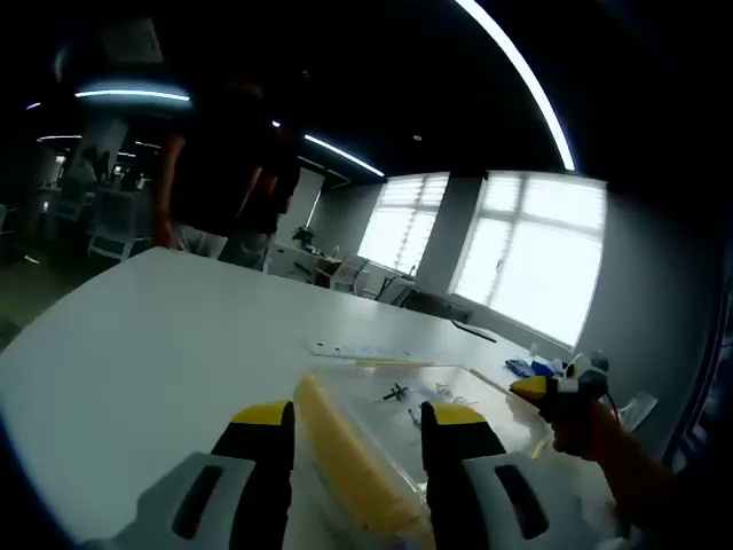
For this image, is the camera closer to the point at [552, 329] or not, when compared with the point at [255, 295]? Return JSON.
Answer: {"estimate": false}
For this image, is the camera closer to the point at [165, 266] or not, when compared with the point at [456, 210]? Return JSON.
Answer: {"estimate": true}
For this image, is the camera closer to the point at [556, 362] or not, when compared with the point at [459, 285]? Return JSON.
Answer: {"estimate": true}
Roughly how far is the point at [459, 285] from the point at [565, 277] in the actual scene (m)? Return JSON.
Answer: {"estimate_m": 1.38}
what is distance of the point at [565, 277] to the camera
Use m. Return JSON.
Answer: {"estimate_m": 1.80}
